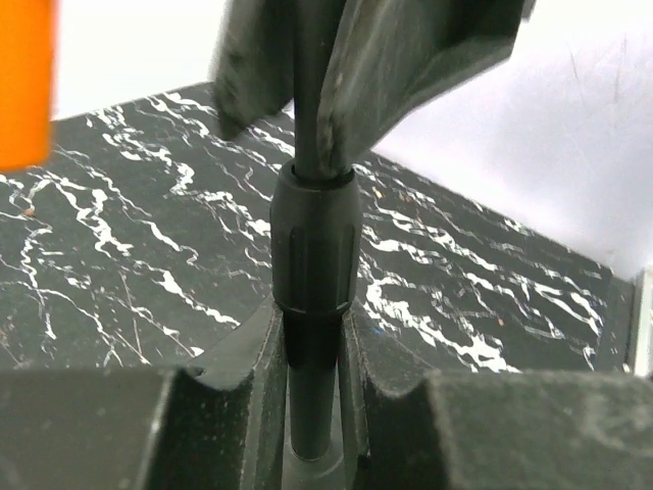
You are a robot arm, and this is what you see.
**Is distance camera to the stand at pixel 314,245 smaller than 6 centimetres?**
No

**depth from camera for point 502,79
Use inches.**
Approximately 19.2 inches

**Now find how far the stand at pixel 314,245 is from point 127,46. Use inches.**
Approximately 25.3 inches

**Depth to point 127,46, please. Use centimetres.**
Approximately 58.6 centimetres

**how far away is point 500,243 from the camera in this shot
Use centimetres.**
Approximately 50.2 centimetres

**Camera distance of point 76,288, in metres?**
Approximately 0.351 metres

